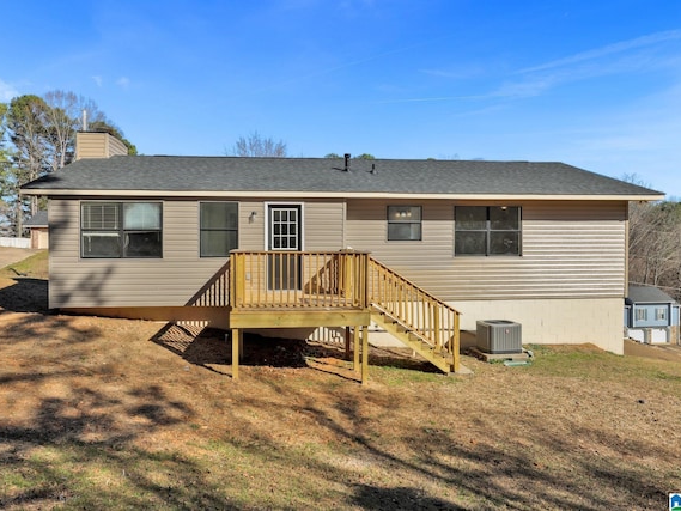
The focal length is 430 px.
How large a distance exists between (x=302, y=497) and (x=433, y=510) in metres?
1.24

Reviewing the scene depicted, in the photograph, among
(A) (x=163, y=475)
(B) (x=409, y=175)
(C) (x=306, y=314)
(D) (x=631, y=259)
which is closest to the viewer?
(A) (x=163, y=475)

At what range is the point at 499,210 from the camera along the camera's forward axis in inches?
441

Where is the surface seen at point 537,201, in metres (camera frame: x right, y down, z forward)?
(5.13, -1.40, 11.25)

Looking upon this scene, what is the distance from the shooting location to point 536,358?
34.6 ft

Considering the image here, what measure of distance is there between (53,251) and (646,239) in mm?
38539

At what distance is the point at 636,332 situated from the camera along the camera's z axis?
1026 inches

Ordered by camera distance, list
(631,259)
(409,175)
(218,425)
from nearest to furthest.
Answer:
(218,425) → (409,175) → (631,259)

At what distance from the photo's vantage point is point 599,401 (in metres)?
7.71

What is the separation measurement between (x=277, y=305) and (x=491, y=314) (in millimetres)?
6131

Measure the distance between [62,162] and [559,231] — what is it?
53.5m

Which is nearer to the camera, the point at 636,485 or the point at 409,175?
the point at 636,485

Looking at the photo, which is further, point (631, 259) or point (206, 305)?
point (631, 259)

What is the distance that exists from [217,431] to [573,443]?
4.82 meters

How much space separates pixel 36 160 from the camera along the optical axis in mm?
48729

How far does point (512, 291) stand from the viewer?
11318 millimetres

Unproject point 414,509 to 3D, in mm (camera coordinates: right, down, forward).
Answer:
(694, 2379, 4036)

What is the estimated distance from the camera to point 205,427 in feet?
18.5

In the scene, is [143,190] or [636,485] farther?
[143,190]

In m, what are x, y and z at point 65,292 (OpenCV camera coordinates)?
(-6.07, 0.82, 9.32)

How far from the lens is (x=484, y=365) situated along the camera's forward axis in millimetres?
9838

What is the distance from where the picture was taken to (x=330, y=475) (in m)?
4.61

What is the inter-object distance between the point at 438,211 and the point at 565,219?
3495 mm
